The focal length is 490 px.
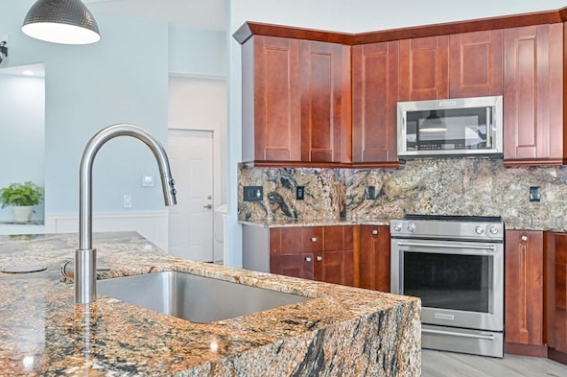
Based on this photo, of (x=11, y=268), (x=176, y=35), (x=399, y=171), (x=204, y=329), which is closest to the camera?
(x=204, y=329)

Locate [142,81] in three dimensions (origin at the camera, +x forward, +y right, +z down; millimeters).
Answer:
(5142, -1495, -1139)

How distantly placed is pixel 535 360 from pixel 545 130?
5.33ft

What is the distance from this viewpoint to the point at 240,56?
4.31 metres

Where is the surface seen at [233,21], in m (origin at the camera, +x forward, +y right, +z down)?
(4.31, -0.44, -1.48)

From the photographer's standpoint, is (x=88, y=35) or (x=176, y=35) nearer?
(x=88, y=35)

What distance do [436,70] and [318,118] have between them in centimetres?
101

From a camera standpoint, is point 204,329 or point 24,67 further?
point 24,67

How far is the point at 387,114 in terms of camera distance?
408 centimetres

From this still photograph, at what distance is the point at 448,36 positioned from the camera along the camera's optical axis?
12.7 ft

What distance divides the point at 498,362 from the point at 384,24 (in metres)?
2.99

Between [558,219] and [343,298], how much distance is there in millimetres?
3331

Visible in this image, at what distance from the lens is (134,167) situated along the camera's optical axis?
5132mm

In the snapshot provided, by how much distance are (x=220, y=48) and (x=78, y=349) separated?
18.3 ft

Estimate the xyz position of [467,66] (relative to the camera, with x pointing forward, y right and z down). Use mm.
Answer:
(3837, 1438, -952)

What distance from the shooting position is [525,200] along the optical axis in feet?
12.8

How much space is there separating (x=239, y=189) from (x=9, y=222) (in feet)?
8.21

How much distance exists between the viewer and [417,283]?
3.64 metres

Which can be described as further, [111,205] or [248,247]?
[111,205]

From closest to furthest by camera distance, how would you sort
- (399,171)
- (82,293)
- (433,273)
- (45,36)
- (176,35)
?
(82,293)
(45,36)
(433,273)
(399,171)
(176,35)

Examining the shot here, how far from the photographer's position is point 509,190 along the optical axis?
3.95m

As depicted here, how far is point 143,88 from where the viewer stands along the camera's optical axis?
5.15 m

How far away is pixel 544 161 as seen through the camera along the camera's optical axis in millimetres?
3605
